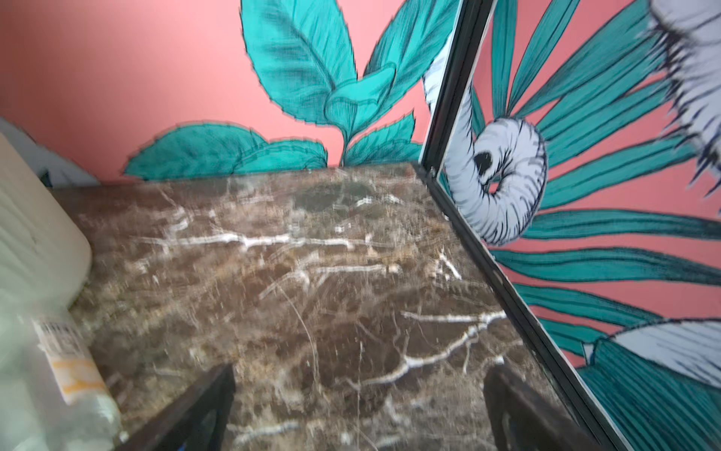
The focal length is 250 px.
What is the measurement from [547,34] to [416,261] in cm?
28.0

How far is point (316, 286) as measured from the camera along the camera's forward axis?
0.947ft

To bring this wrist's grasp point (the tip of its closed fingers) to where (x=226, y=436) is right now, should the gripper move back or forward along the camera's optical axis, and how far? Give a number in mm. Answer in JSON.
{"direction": "forward", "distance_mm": 101}

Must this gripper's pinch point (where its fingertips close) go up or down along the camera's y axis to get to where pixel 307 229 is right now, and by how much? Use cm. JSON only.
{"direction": "up", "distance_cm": 5.6}

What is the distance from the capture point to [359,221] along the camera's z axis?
0.36 m

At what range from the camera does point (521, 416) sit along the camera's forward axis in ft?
0.23

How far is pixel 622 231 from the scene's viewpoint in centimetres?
23.1

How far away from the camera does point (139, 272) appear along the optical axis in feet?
0.94

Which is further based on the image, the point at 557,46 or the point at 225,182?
the point at 225,182

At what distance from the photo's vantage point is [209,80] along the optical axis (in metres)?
0.36

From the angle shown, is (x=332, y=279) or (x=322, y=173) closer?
(x=332, y=279)

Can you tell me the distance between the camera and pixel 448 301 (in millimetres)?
286

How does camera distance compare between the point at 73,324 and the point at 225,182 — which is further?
the point at 225,182

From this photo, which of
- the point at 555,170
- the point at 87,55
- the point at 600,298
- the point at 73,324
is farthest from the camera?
the point at 87,55

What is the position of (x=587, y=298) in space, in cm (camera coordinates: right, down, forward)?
(24.4, 6.3, 26.7)

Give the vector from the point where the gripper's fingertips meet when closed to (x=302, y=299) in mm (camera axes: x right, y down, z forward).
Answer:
(-58, 17, 182)

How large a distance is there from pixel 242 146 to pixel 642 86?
48.7 cm

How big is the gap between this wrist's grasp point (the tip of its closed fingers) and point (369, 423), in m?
0.15

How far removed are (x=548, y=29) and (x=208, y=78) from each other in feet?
1.42

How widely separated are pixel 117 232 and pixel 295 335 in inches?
10.71

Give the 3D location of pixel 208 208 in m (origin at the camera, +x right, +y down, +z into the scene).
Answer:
(-0.212, -0.033, 0.359)

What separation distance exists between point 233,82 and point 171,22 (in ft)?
0.28

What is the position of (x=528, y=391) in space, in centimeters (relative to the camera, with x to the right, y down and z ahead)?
(5.1, 4.4, 7.5)

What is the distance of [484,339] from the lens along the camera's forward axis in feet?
0.85

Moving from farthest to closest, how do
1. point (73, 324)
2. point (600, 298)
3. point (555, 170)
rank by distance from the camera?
point (555, 170), point (600, 298), point (73, 324)

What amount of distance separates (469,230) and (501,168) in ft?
0.36

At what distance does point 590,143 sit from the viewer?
0.25 metres
